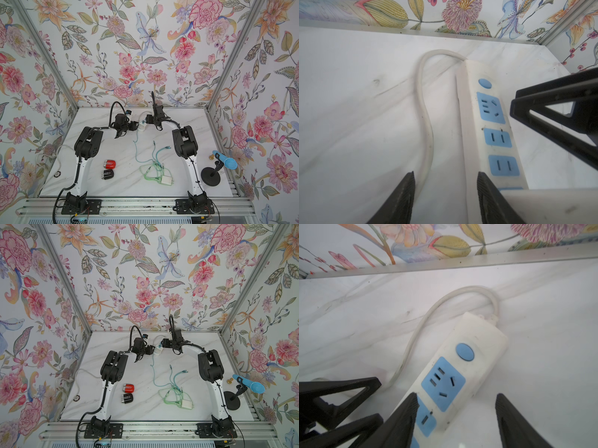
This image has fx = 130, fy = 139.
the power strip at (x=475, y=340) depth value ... 11.5 cm
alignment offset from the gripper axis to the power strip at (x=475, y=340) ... Right by 1.6 cm and up by 2.9 cm
